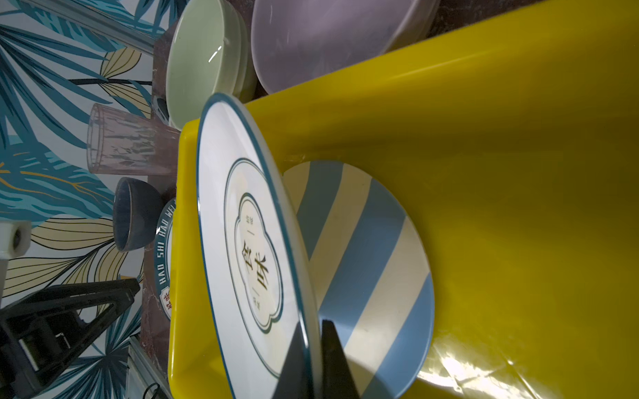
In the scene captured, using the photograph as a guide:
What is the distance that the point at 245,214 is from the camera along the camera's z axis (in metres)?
0.153

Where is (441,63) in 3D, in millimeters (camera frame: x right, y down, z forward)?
(50, -53, 97)

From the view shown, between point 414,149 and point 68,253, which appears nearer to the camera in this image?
point 414,149

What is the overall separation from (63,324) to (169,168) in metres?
0.206

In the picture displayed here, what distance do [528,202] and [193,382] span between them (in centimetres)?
31.0

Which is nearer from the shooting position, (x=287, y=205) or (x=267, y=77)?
(x=287, y=205)

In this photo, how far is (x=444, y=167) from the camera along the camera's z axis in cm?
16.9

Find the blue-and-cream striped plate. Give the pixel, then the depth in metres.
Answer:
(369,254), 0.191 metres

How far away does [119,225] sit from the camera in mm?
499

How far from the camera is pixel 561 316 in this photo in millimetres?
132

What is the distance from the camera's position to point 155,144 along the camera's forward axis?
0.319 m

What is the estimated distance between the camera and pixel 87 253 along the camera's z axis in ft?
1.782

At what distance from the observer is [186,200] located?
0.228 metres

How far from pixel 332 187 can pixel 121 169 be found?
0.952ft

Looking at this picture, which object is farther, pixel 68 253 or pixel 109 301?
pixel 68 253

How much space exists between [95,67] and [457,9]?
0.757 meters

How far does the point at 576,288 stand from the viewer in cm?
12.9

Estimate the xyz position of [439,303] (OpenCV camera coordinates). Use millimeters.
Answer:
(85, 70, 170)
